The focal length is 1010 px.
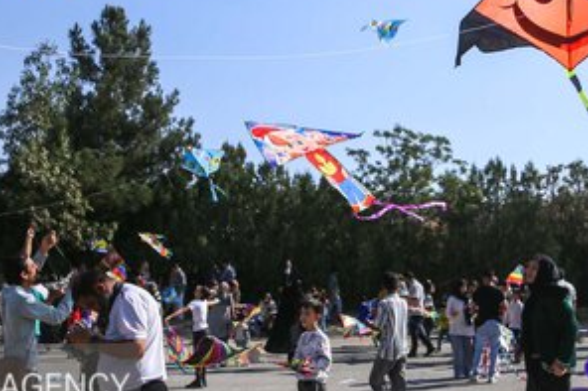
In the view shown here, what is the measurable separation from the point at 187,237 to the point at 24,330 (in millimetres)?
32882

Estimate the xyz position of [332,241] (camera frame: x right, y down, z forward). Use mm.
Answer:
(1508, 1764, 39258)

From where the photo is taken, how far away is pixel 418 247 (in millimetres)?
38413

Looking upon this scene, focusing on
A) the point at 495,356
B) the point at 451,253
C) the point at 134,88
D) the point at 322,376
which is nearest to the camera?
the point at 322,376

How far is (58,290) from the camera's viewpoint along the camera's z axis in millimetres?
14070

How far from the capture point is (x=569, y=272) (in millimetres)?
37982

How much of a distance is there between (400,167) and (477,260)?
4691mm

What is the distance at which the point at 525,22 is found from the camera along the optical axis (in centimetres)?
970

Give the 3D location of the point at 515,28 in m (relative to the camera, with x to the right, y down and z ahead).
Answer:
(2.15, -1.62, 9.71)

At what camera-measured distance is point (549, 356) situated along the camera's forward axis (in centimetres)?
890

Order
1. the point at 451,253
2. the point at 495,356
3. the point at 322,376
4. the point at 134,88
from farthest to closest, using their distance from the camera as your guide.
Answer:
the point at 134,88
the point at 451,253
the point at 495,356
the point at 322,376

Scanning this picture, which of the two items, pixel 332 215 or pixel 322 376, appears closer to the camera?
pixel 322 376

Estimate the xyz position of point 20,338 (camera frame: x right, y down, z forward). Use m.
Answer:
(-2.23, 1.17, 8.37)

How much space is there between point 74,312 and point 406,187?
29.1 m

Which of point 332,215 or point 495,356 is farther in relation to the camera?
point 332,215

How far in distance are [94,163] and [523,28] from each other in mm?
32446

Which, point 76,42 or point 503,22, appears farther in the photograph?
point 76,42

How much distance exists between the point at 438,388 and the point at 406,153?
24.5 meters

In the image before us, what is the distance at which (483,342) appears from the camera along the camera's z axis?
51.0ft

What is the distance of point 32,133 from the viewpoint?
41.1m

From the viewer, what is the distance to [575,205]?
38721mm

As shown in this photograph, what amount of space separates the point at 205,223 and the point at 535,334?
32.5 meters

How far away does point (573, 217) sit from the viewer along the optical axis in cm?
3855
